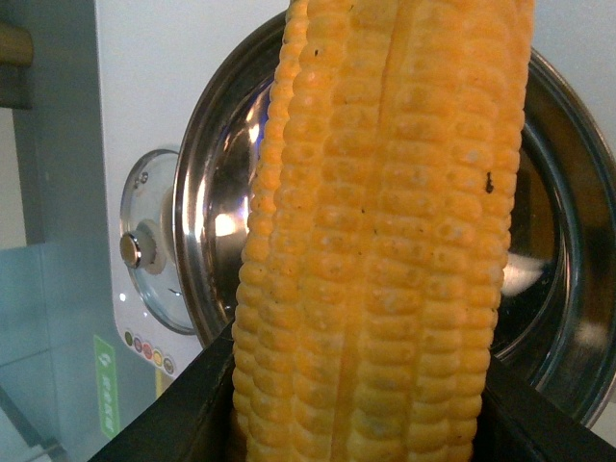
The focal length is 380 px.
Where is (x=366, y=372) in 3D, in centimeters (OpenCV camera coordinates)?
(0.9, 2.2, 6.1)

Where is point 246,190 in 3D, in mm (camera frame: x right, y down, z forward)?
(-41, -30, 254)

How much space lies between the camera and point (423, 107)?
0.060 m

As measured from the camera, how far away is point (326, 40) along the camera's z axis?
0.064m

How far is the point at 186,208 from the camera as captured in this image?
0.824ft

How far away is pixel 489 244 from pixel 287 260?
0.034 meters

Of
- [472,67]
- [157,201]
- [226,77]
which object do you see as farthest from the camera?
[157,201]

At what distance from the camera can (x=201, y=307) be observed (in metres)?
0.262

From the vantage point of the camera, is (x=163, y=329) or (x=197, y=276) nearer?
(x=197, y=276)

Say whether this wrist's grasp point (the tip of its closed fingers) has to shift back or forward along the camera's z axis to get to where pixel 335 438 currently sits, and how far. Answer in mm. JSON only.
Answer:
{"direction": "back", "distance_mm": 38}

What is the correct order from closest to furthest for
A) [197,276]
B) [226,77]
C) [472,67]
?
[472,67]
[226,77]
[197,276]

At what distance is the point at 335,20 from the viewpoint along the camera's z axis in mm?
63

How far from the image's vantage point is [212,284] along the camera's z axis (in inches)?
10.30

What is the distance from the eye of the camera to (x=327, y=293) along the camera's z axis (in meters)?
0.062

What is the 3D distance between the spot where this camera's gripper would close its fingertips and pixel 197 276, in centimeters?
18.0

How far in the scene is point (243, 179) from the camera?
0.251m

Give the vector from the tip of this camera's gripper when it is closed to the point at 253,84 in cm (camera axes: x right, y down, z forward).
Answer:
(-3.7, -10.5, 10.7)

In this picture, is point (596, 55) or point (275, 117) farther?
point (596, 55)

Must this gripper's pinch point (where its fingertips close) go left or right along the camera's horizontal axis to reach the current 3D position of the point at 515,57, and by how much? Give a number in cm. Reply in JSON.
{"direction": "right", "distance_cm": 2.7}

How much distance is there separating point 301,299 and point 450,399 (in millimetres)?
30

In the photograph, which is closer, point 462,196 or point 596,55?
point 462,196

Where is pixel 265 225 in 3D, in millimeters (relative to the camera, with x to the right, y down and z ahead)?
(-8, -2, 69)

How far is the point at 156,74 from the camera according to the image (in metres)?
0.454

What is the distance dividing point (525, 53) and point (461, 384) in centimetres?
5.8

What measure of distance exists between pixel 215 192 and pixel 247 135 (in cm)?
4.4

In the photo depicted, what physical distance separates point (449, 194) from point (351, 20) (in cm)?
3.3

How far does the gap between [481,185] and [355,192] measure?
2.1cm
